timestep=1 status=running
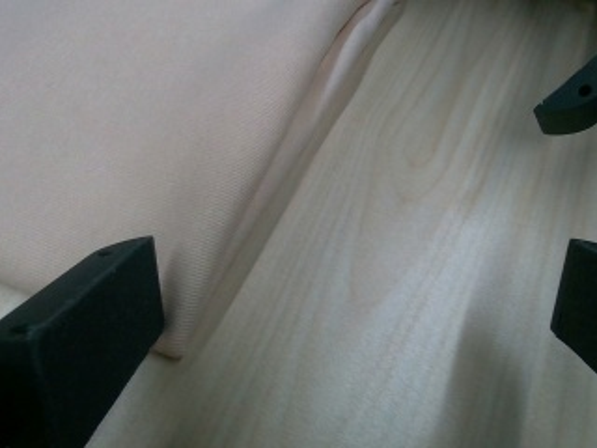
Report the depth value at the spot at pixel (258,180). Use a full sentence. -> The spot at pixel (258,180) appears at a camera distance of 11.6 cm.
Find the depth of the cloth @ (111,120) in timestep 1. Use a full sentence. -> From where the picture was taken, the cloth @ (111,120) in timestep 1 is about 12.4 cm away.
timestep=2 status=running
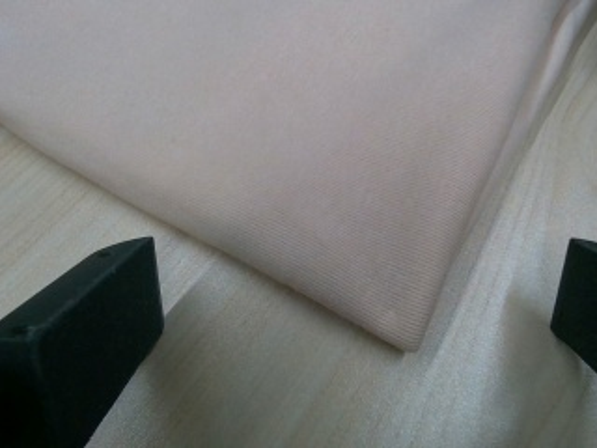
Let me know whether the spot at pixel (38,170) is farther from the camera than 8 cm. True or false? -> True
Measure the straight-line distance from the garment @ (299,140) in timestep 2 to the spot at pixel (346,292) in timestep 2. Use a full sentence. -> A string stretched from the garment @ (299,140) in timestep 2 to the spot at pixel (346,292) in timestep 2 would measure 4.9 cm.
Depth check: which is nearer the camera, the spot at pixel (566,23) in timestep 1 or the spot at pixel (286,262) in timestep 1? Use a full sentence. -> Comparing how far the spot at pixel (566,23) in timestep 1 and the spot at pixel (286,262) in timestep 1 are from the camera, the nearer is the spot at pixel (286,262) in timestep 1.
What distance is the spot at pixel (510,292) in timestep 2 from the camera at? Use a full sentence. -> In camera coordinates, the spot at pixel (510,292) in timestep 2 has a depth of 9.8 cm.
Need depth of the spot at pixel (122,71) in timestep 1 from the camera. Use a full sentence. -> From the look of it, the spot at pixel (122,71) in timestep 1 is 13.3 cm from the camera.
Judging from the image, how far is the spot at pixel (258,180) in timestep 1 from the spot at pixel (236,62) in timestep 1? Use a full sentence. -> In the real scene, the spot at pixel (258,180) in timestep 1 and the spot at pixel (236,62) in timestep 1 are separated by 4.4 cm, point to point.
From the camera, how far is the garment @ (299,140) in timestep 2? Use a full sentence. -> The distance from the camera to the garment @ (299,140) in timestep 2 is 12.2 cm.
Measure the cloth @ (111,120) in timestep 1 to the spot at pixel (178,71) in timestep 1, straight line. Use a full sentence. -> The Euclidean distance from the cloth @ (111,120) in timestep 1 to the spot at pixel (178,71) in timestep 1 measures 2.6 cm.
